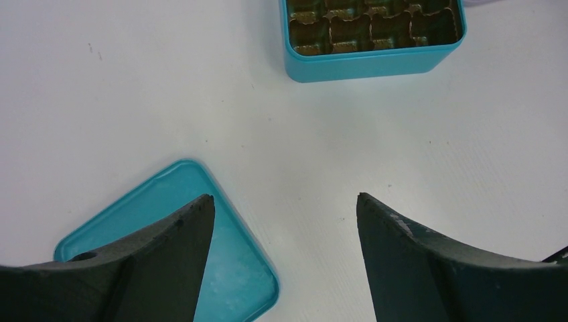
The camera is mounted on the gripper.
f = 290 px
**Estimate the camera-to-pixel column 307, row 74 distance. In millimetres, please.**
313 millimeters.

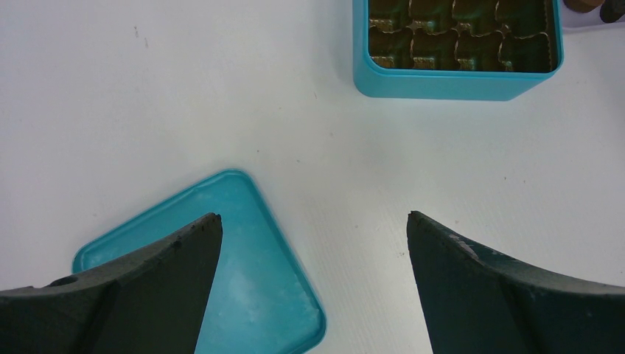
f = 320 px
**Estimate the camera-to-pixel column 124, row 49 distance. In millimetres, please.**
328 millimeters.

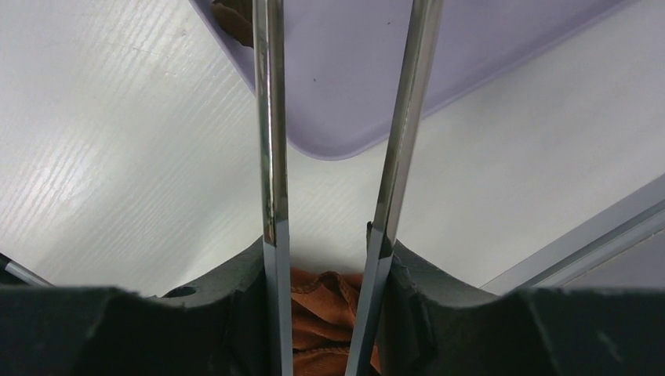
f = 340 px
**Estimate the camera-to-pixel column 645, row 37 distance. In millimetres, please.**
185 millimeters.

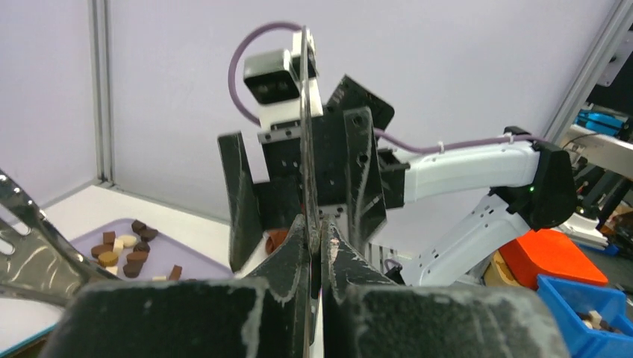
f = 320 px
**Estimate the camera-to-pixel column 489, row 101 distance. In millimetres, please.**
688 millimeters.

